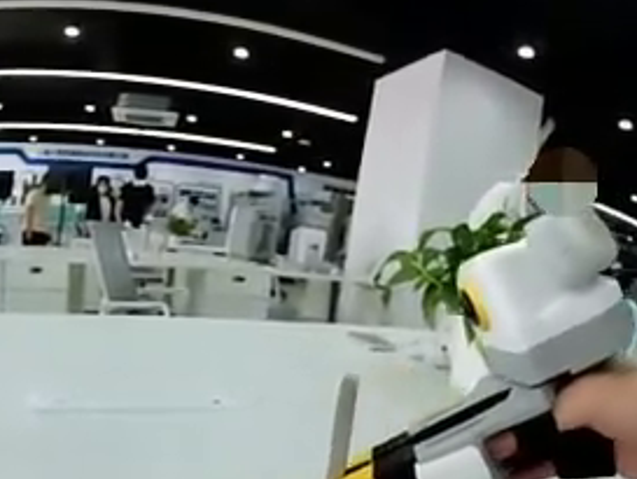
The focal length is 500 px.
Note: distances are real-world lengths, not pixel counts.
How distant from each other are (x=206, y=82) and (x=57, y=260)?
2.98 meters

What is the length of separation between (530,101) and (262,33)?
7.148 feet

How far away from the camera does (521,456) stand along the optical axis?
18.9 centimetres

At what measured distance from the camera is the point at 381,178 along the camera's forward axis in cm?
363.3

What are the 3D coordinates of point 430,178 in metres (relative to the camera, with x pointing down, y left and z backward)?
(-0.412, -0.715, -3.155)

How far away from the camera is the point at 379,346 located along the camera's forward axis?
1.04m

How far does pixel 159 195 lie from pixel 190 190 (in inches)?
12.95

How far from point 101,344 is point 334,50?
3.60m

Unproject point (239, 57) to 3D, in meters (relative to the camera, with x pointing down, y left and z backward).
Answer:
(-1.714, 0.753, -4.326)

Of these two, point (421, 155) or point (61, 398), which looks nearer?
point (61, 398)

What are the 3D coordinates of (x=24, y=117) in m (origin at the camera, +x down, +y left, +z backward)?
(-1.609, 3.394, -4.900)

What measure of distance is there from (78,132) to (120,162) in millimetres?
687

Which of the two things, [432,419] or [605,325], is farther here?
[432,419]

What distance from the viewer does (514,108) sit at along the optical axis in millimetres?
3346

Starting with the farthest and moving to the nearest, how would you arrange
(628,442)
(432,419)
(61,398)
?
(61,398), (432,419), (628,442)

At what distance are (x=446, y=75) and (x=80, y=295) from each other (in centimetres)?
265.8

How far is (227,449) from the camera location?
1.487 feet

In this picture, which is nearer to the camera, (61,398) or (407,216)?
(61,398)

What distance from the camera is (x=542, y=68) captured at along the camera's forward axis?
3210 mm

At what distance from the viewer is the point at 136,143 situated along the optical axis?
16.793 feet

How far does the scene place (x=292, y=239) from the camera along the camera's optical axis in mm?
3629

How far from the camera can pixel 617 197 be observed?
4.07 metres

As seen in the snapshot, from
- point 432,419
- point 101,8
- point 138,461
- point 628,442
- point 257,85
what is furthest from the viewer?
point 257,85
